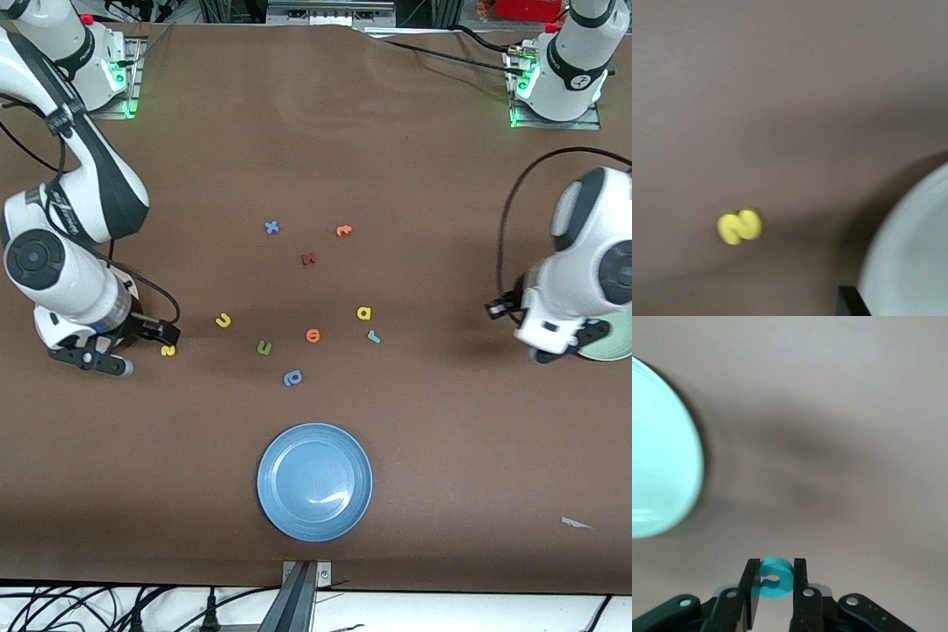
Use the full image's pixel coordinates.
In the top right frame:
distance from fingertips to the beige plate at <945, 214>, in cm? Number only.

14.3

